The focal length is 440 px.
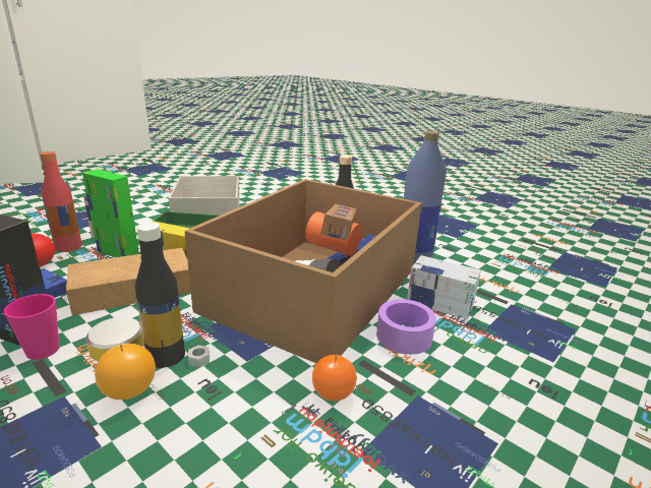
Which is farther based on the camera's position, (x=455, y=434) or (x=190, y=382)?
(x=190, y=382)

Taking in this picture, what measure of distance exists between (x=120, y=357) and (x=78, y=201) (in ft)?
3.062

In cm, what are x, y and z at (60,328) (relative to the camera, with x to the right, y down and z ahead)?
(-46.9, 15.0, 77.5)

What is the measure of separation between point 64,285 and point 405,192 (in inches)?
29.23

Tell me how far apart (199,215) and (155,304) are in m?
0.586

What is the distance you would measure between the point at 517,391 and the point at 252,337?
0.442 meters

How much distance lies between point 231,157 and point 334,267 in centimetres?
131.7

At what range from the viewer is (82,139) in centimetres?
176.8

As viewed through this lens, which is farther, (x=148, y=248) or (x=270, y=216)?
(x=270, y=216)

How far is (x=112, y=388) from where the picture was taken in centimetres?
59.6

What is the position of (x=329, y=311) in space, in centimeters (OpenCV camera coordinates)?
(0.5, 10.3, 66.6)

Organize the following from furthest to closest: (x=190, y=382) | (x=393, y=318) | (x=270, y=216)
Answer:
(x=270, y=216)
(x=393, y=318)
(x=190, y=382)

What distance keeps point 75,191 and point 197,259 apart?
912 mm

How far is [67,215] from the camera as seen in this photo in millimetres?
1017

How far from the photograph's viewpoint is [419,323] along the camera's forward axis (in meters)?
0.811

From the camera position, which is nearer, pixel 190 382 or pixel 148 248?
pixel 148 248

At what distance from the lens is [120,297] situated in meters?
0.838

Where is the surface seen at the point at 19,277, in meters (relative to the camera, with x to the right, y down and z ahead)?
(-0.490, 0.053, 0.702)

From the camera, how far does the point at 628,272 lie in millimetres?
1066

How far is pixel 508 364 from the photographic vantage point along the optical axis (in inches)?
29.03

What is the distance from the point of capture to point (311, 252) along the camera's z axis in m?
1.090

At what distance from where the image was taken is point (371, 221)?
1.024 m

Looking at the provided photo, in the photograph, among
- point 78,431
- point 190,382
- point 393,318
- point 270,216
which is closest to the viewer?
point 78,431
